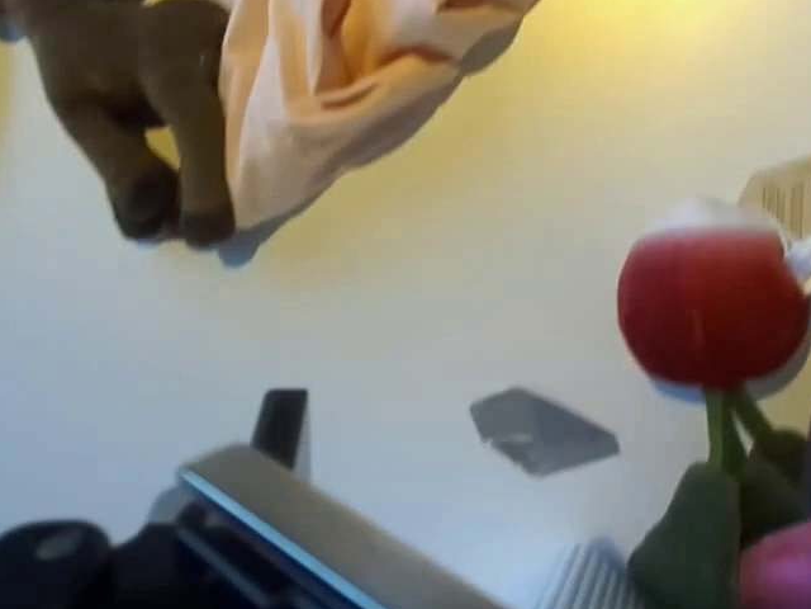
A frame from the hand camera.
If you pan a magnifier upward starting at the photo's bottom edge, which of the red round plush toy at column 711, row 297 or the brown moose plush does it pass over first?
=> The red round plush toy
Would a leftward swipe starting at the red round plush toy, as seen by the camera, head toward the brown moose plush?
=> Yes
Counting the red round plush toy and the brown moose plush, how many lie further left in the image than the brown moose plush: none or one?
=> None
